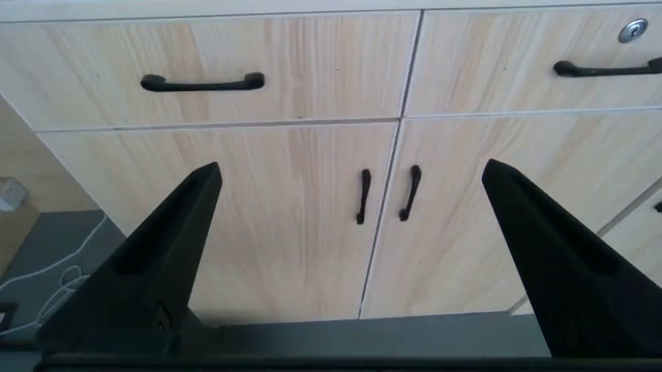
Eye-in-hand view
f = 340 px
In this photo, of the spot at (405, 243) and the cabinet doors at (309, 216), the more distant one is the spot at (405, 243).
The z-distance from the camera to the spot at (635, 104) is 46 centimeters.
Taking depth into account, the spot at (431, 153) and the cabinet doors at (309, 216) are 23 centimeters apart.
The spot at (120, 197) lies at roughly 53 centimeters from the camera.
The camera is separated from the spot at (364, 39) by 34 centimeters.
